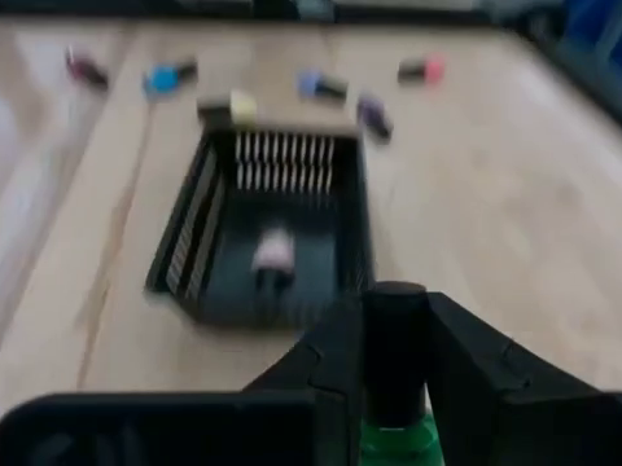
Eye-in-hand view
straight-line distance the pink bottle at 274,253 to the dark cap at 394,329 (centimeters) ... 20.0
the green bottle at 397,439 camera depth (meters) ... 0.089
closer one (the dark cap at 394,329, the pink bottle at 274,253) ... dark cap
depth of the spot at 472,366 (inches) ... 2.5
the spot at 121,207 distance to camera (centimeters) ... 32.5
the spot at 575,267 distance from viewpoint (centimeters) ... 29.8
